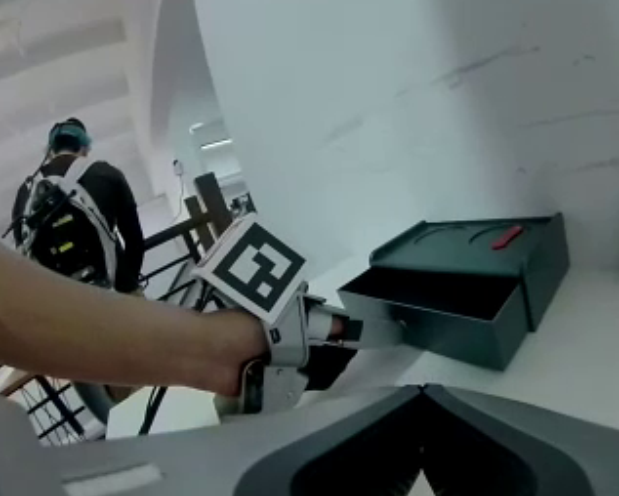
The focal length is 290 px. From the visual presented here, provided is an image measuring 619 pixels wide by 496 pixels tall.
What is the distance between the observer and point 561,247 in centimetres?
25.9

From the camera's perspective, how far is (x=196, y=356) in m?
0.227

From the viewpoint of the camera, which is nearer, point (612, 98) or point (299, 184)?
point (612, 98)

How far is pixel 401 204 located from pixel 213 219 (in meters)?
1.917

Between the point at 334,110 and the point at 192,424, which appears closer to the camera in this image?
the point at 192,424

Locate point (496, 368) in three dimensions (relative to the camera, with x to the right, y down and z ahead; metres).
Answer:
(0.161, 0.114, 0.219)

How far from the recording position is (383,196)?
0.541 metres

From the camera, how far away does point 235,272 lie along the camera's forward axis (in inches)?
9.06

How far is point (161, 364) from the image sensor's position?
8.73 inches

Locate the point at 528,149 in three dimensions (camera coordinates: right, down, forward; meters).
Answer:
(0.252, -0.124, 0.276)

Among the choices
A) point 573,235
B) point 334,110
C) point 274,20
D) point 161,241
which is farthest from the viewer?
point 161,241

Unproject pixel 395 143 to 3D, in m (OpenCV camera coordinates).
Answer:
(0.134, -0.176, 0.463)

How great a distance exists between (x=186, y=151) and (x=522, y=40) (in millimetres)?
4332

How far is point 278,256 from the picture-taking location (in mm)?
241

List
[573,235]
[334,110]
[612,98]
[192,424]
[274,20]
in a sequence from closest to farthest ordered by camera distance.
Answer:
1. [612,98]
2. [573,235]
3. [192,424]
4. [334,110]
5. [274,20]

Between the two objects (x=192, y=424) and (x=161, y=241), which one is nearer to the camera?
(x=192, y=424)

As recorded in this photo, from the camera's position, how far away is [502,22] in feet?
0.782

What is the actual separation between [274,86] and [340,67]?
0.915 ft

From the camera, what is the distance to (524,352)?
0.716ft

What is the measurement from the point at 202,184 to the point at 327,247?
1.670 metres

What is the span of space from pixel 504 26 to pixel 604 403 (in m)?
0.401

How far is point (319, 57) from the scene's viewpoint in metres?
0.539

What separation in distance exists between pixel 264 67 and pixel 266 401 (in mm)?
768
